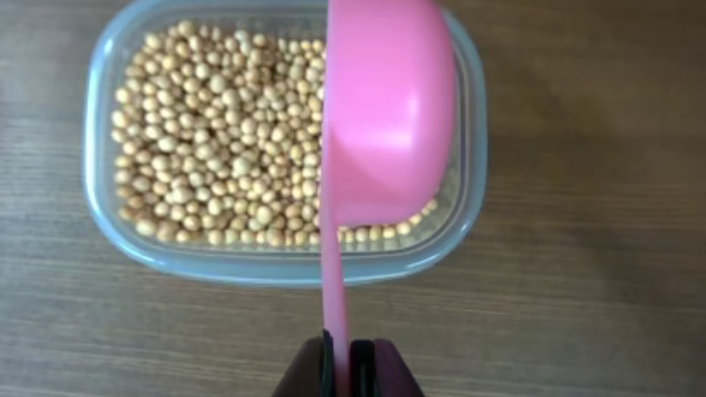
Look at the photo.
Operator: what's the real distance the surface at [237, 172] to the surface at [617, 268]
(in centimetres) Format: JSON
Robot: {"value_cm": 20.5}
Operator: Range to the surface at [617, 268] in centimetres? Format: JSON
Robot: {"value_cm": 29.9}
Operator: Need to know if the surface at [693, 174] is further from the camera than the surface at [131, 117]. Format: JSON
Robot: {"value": true}
